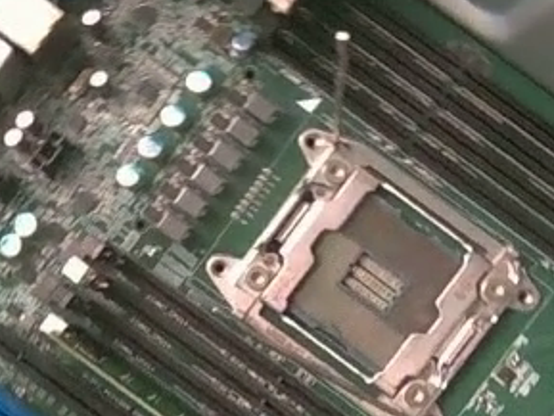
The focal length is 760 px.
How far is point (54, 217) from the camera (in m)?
0.277
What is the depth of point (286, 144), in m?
0.272
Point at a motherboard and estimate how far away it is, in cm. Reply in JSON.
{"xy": [275, 255], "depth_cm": 27.1}
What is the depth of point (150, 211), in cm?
27.5
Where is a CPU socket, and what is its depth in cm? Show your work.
Location: (369, 280)
Endpoints: (276, 215), (470, 353)
Span in the image = sqrt((470 - 276)^2 + (353 - 215)^2) = 238 px
Physical span: about 8.4 cm
Distance = focal length * physical span / span in the image = 760 * 8.4 / 238 = 26.8 cm
